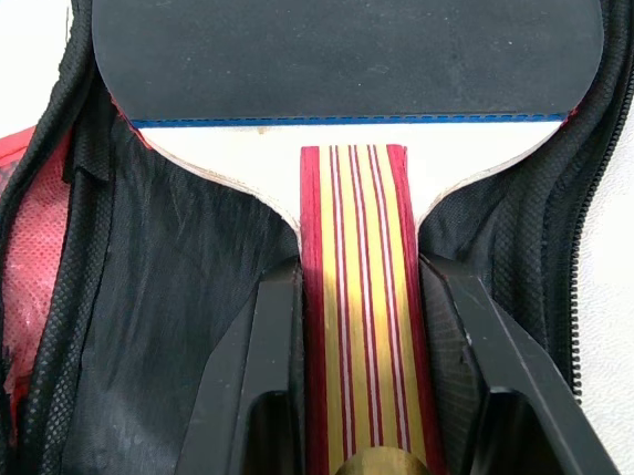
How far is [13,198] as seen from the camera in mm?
120

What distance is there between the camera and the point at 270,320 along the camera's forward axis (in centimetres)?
6.7

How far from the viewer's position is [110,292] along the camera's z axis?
0.119 metres

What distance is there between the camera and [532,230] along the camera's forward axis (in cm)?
10.6

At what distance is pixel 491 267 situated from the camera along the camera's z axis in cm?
10.6

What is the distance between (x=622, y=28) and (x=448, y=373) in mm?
127

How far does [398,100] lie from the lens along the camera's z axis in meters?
0.109

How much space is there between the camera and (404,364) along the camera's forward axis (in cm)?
7.8

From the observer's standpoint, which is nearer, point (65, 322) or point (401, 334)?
point (401, 334)

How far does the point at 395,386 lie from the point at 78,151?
0.111 m

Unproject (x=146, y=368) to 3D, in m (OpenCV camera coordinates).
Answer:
(-0.044, 0.034, 0.112)

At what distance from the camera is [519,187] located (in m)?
0.114

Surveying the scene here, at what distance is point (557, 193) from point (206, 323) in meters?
0.098

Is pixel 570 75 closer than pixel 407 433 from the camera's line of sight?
No

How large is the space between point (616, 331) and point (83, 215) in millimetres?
152

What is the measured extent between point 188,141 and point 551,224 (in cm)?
9.3

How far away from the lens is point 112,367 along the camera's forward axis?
113mm

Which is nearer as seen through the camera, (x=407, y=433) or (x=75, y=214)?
(x=407, y=433)

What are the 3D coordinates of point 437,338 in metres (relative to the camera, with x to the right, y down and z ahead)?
(0.021, 0.017, 0.074)

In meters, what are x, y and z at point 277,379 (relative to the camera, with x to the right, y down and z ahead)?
(-0.005, 0.019, 0.058)

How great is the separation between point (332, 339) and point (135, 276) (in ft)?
0.223
